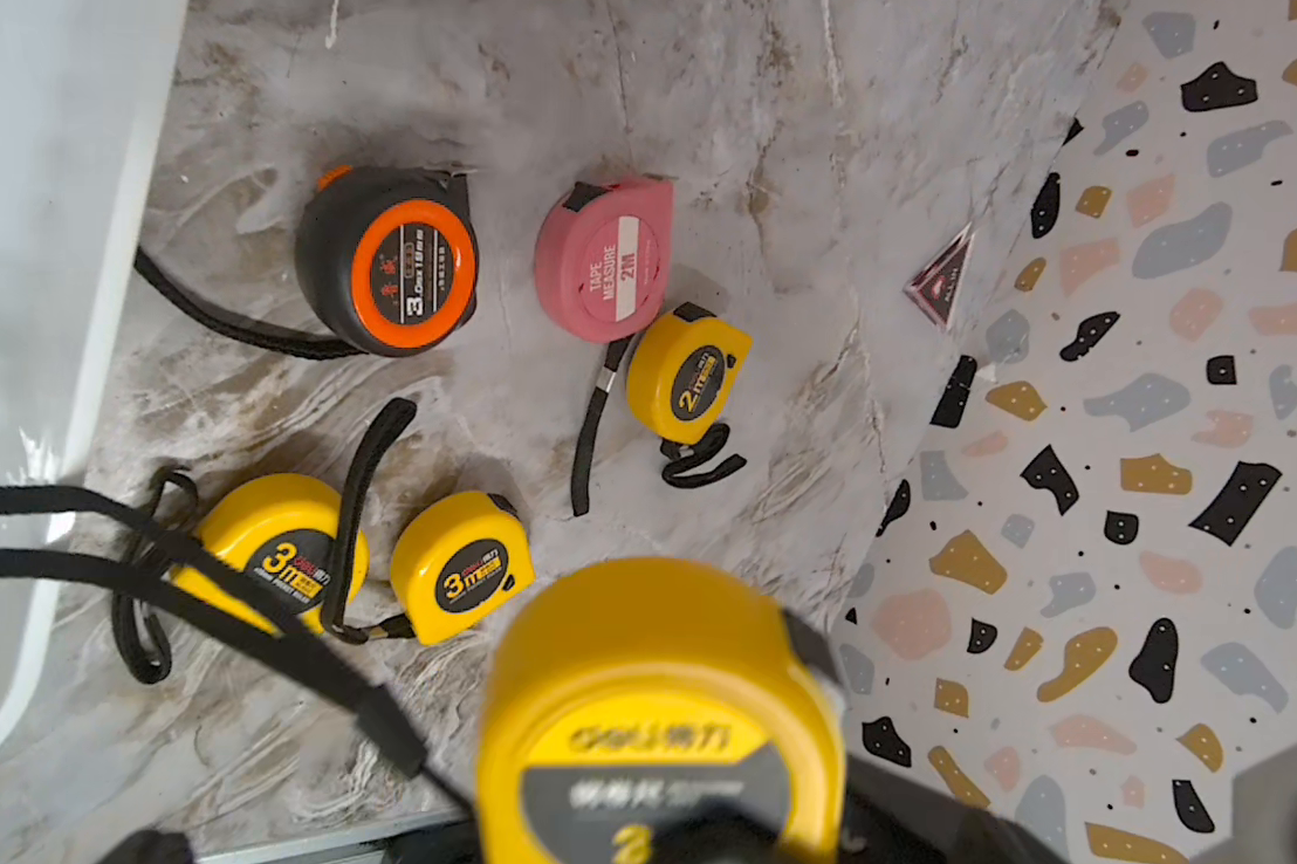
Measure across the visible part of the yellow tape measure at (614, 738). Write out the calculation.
Actual size: about 5.0 cm
Opposite edges: (482, 738), (841, 738)
Size in pixels = 841 - 482 = 359 px
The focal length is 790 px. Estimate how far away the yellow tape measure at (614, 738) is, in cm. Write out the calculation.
Depth = focal length * actual size / size in pixels = 790 * 5.0 / 359 = 11.0 cm
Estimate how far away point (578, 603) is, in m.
0.12
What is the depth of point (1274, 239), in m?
0.50
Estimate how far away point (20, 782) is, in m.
0.27
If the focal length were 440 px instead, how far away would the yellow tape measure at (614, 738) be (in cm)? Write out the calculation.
Depth = focal length * actual size / size in pixels = 440 * 5.0 / 359 = 6.1 cm
